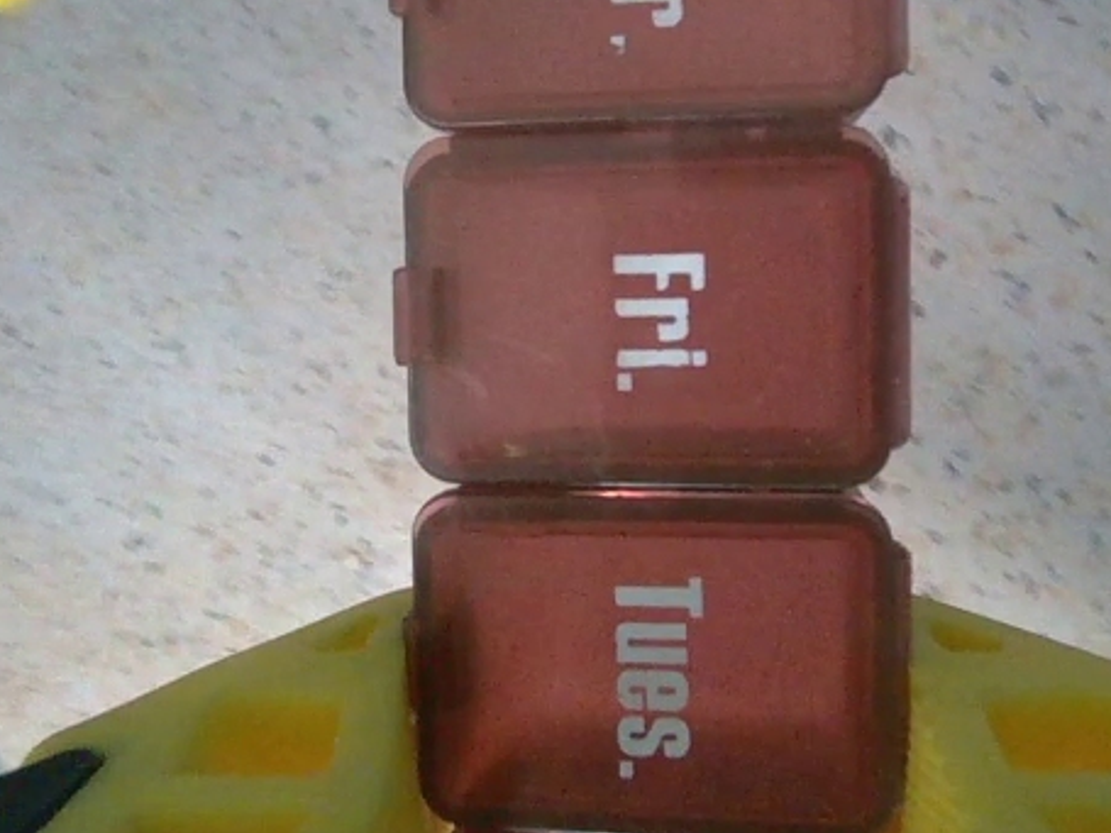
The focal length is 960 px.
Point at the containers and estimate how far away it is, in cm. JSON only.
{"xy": [506, 306], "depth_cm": 7.5}
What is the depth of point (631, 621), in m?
0.07
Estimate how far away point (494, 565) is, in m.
0.08
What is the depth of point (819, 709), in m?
0.07
